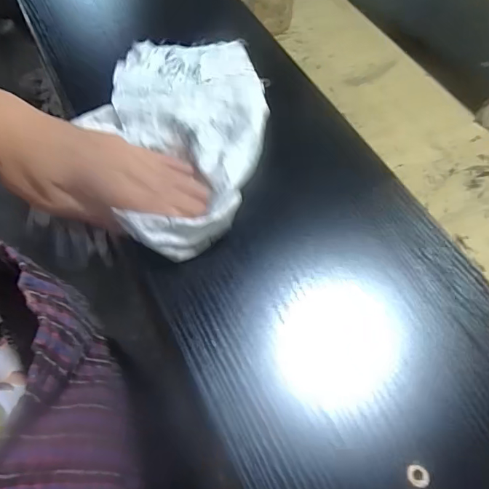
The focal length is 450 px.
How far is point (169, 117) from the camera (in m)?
0.359
